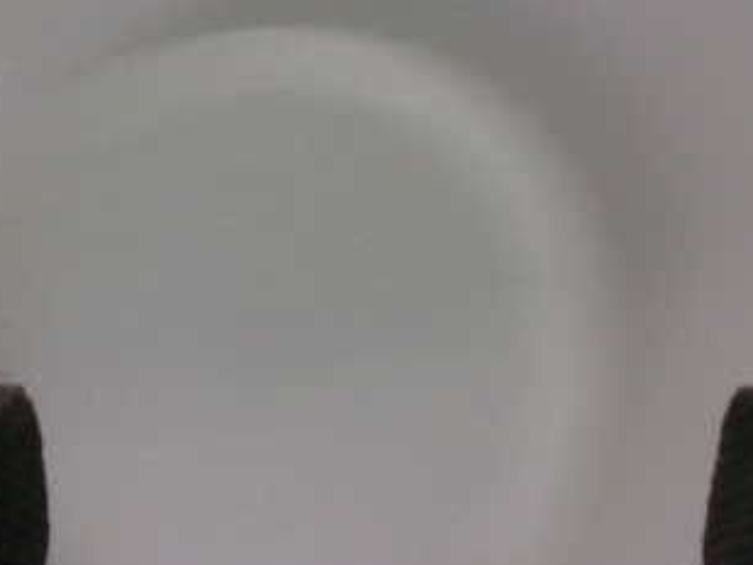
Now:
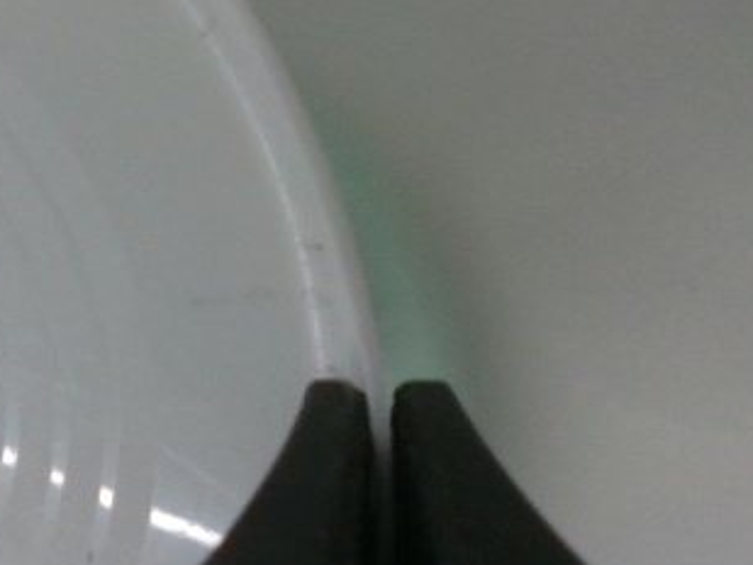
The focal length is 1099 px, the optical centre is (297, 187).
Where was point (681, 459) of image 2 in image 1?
out of view
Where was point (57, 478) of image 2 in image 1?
out of view
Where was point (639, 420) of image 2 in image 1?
out of view
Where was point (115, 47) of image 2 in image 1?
out of view
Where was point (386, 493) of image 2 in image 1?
on the gripper
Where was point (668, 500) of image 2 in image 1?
out of view
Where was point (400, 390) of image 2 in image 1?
on the gripper
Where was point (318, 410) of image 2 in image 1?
on the gripper
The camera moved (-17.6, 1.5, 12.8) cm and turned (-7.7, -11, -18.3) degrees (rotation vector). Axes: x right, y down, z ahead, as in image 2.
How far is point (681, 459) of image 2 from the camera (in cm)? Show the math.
Match in image 1: out of view, so can't triangulate
Depth ≈ 21.3 cm
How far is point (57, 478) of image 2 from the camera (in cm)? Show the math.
Match in image 1: out of view, so can't triangulate
Depth ≈ 13.7 cm
